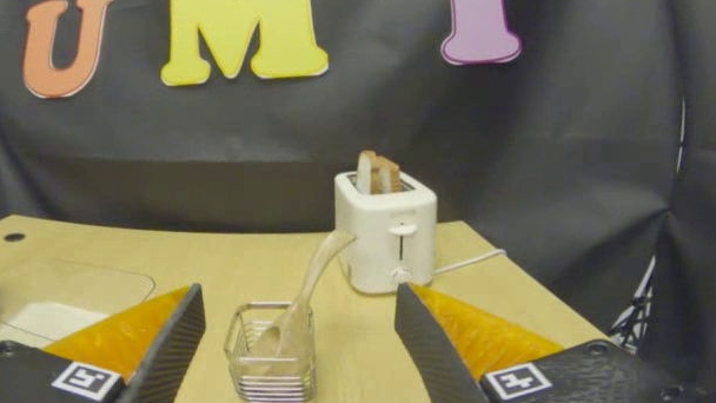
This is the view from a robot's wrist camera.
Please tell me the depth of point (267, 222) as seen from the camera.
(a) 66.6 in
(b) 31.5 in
b
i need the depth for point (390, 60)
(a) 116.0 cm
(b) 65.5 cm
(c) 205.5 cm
b
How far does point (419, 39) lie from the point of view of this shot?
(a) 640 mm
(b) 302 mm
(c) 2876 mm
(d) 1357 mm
a
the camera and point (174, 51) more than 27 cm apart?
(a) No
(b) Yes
b
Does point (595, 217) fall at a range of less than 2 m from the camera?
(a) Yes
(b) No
a
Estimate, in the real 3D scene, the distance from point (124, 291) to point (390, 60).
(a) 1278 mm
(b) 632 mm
b
